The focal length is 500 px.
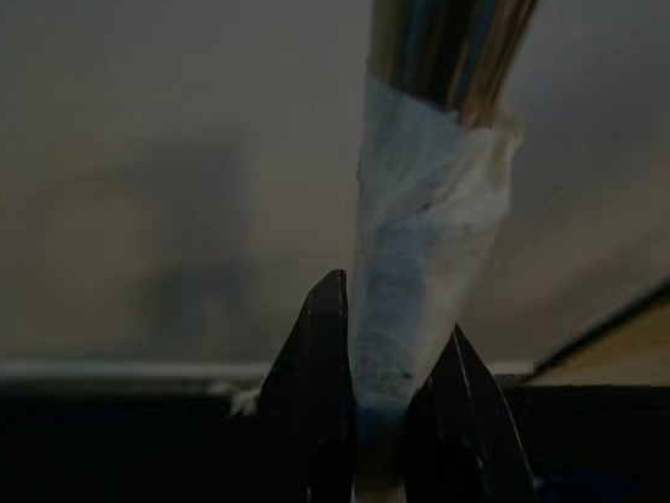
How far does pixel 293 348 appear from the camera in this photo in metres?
0.077

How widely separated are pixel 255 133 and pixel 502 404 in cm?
22.9

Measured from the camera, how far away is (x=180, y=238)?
354mm

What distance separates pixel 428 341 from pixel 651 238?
17.07 inches

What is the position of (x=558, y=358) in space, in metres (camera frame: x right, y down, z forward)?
(0.318, 0.152, 0.704)

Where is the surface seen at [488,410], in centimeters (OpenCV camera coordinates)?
(2.1, 2.1, 6.7)

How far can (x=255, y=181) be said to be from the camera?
305 millimetres

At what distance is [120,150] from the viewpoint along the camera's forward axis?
275mm

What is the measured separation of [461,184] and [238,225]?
30.2 centimetres

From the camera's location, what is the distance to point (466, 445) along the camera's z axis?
0.063 metres

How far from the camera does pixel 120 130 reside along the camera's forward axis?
26.2cm

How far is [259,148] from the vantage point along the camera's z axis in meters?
0.281

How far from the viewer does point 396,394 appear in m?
0.067

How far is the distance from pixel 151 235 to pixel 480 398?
31.8cm

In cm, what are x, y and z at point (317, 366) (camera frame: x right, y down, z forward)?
(-0.2, 1.6, 7.1)

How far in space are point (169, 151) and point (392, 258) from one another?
0.249m

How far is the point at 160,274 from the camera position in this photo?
39.9cm
